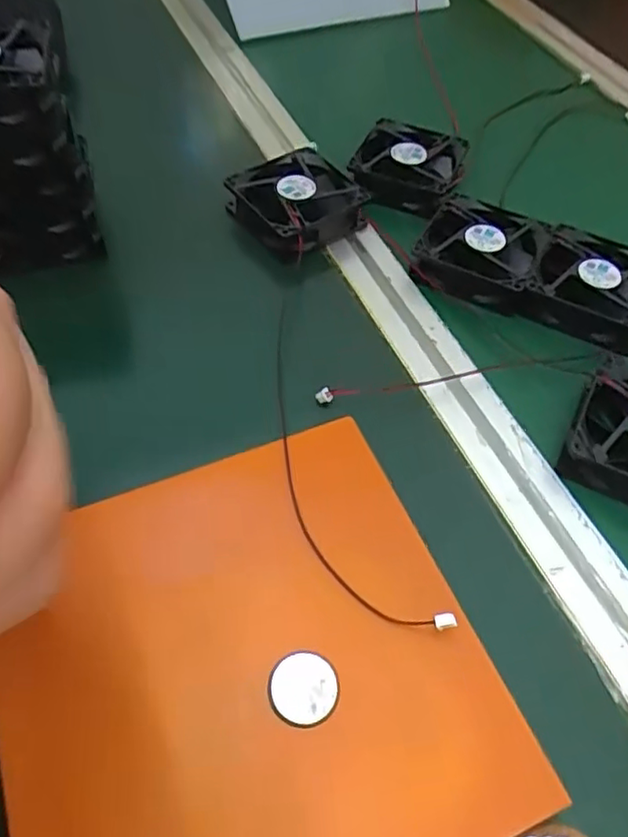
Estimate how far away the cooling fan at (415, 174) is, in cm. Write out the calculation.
Edge pixels: (355, 150), (458, 182)
True span ~ 8.7 cm
Span in pixels = sqrt((458 - 355)**2 + (182 - 150)**2) = 108 px
Focal length ~ 620 px
Depth = focal length * true span / span in pixels = 620 * 8.7 / 108 = 49.9 cm
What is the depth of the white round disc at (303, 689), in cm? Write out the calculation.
Edge pixels: (303, 651), (303, 728)
True span ~ 3.3 cm
Span in pixels = 728 - 651 = 77 px
Depth = focal length * true span / span in pixels = 620 * 3.3 / 77 = 26.6 cm
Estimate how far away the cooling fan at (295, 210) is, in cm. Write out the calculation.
Edge pixels: (243, 227), (351, 177)
True span ~ 9.1 cm
Span in pixels = sqrt((351 - 243)**2 + (227 - 177)**2) = 119 px
Depth = focal length * true span / span in pixels = 620 * 9.1 / 119 = 47.4 cm
